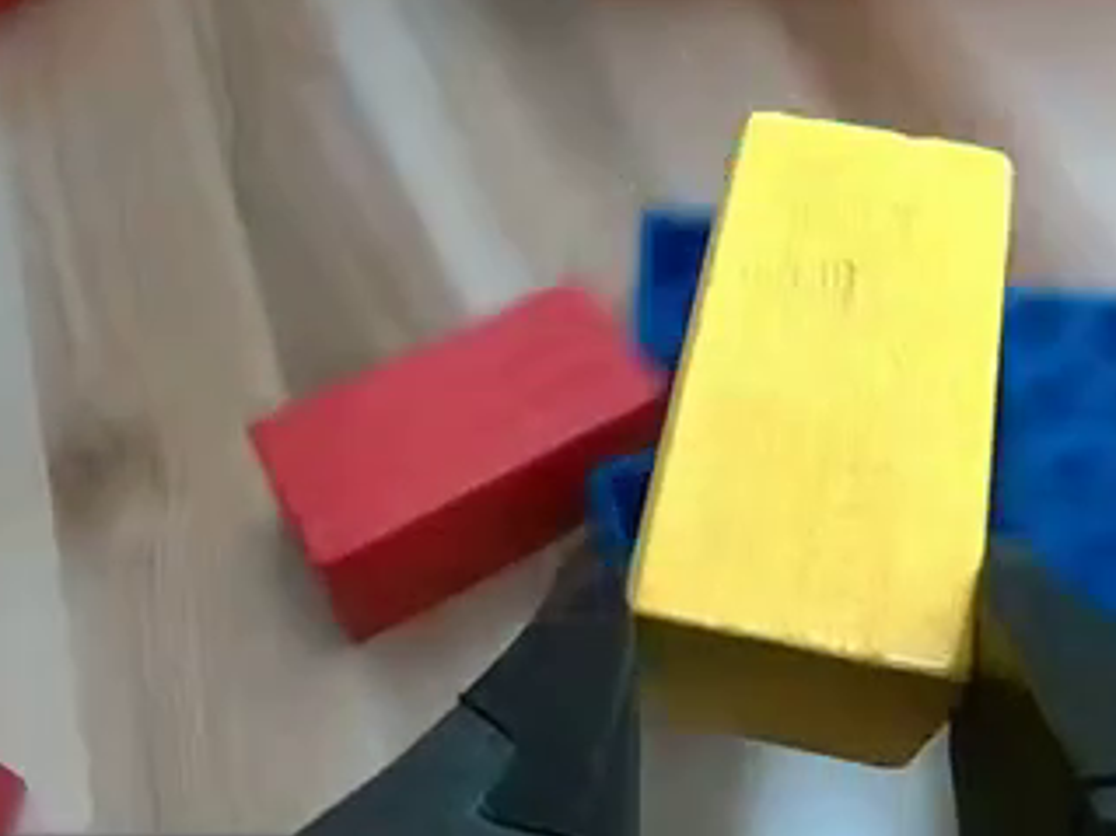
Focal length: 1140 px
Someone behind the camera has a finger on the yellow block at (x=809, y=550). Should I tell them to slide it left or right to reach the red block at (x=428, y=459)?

left

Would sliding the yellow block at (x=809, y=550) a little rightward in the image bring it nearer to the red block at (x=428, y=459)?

no

